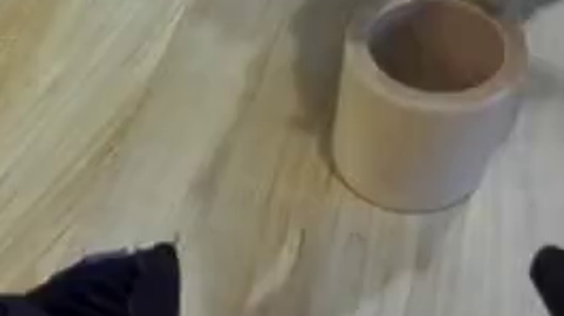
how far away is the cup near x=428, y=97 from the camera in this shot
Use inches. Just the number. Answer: 10.0
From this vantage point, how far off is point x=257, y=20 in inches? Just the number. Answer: 14.0
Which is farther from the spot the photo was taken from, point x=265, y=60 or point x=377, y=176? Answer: point x=265, y=60
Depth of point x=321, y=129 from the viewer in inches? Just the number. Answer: 12.5
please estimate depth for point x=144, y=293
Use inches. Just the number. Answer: 7.0
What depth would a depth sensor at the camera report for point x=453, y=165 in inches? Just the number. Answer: 10.9
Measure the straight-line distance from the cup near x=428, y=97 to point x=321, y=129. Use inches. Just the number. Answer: 2.8
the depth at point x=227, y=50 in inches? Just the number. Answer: 13.6
